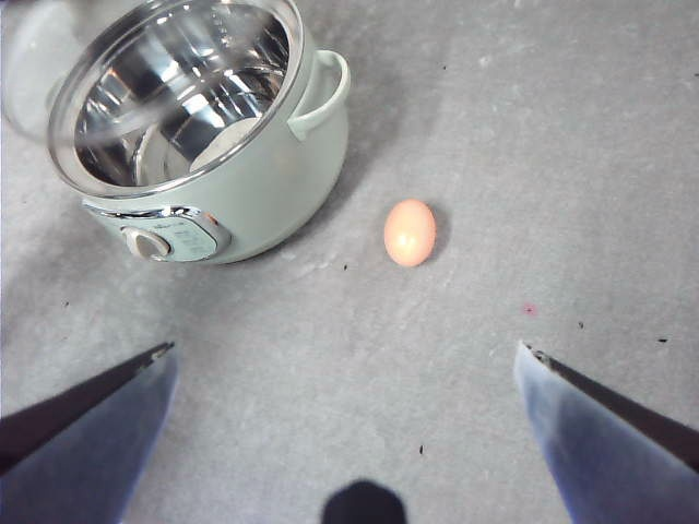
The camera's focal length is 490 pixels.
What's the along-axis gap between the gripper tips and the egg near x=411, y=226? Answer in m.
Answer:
Close to 0.260 meters.
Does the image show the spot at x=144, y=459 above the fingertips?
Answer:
No.
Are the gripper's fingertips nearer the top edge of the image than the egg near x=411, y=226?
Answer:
No.
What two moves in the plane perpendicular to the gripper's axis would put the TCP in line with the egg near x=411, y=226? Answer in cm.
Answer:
Move the gripper 4.3 centimeters to the right and 4.4 centimeters down.
